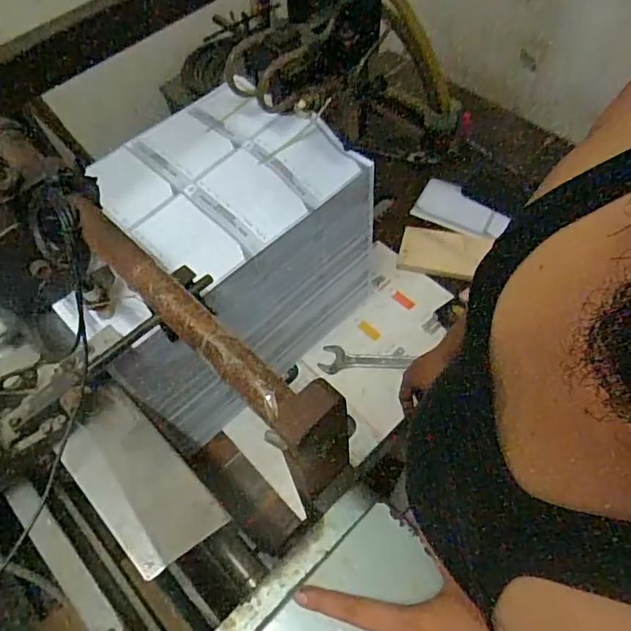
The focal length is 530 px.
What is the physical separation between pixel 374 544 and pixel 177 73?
1.44 metres

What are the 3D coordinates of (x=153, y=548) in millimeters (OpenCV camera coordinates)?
(-149, 214, 488)

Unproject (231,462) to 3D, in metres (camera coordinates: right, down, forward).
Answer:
(-0.133, 0.233, 0.846)

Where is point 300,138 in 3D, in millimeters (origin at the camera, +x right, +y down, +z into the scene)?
(-21, -244, 736)

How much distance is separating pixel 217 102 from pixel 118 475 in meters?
0.54

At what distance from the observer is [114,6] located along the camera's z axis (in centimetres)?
55.5

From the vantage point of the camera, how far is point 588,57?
1.34 metres

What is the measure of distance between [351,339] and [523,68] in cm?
89.8

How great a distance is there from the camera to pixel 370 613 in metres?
0.41

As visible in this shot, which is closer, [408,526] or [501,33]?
[408,526]

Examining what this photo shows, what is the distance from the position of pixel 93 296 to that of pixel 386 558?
1.341 feet

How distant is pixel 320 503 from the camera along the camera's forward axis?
1.585 ft

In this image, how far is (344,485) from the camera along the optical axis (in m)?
0.49

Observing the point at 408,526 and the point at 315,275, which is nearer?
the point at 408,526

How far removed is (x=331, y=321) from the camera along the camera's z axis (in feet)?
3.06

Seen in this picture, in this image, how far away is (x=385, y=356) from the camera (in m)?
0.92

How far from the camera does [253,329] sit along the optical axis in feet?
2.52

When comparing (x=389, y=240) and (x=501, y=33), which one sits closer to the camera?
(x=389, y=240)

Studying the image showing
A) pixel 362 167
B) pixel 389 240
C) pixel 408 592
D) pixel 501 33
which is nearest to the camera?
pixel 408 592

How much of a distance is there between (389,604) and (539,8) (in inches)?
50.58

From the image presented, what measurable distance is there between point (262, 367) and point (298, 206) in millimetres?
362

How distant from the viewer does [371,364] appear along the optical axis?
2.998ft

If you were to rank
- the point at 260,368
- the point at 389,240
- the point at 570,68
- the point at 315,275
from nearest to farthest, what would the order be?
the point at 260,368
the point at 315,275
the point at 389,240
the point at 570,68
